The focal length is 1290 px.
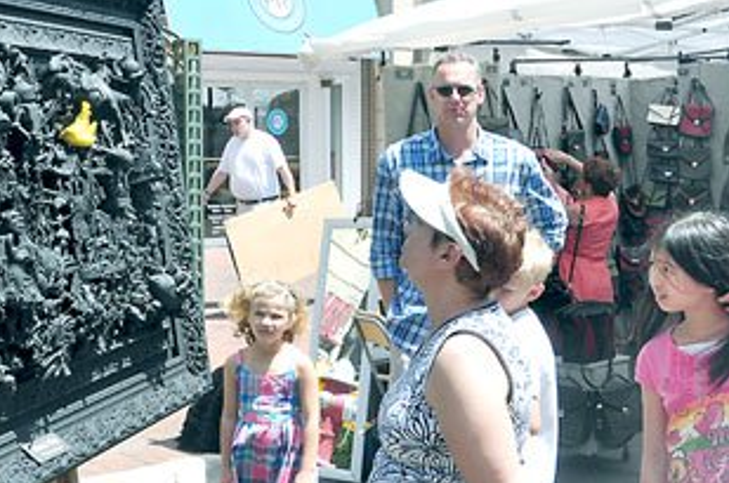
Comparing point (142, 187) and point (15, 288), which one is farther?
point (142, 187)

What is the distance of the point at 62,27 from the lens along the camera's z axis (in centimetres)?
287

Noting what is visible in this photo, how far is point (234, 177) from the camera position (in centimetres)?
1045

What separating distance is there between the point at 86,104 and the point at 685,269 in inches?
60.5

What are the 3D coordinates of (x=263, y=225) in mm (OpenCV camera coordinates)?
(-621, -101, 7854)

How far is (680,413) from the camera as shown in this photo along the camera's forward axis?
337 cm

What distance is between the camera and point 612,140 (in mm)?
9824

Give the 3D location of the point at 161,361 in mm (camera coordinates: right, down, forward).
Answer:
(-511, 303, 3217)

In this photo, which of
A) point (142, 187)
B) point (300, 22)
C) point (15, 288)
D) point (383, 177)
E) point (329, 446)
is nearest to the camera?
point (15, 288)

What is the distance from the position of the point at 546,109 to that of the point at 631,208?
0.98m

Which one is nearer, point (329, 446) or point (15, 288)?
point (15, 288)

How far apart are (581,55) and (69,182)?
815 centimetres

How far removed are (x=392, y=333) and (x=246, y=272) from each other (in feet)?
11.0

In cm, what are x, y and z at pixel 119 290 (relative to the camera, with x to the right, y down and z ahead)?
(-57, 12, 297)

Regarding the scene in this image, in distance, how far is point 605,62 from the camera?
35.7 ft

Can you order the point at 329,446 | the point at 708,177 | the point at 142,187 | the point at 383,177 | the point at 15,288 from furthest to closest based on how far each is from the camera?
the point at 708,177, the point at 329,446, the point at 383,177, the point at 142,187, the point at 15,288

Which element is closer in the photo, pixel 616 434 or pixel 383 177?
pixel 383 177

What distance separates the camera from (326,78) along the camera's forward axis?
17500 millimetres

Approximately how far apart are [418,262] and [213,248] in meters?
13.1

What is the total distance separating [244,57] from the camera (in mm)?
16238

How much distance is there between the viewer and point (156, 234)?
3.20 metres

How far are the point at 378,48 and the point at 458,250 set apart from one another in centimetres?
561

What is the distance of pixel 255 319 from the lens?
4858 millimetres
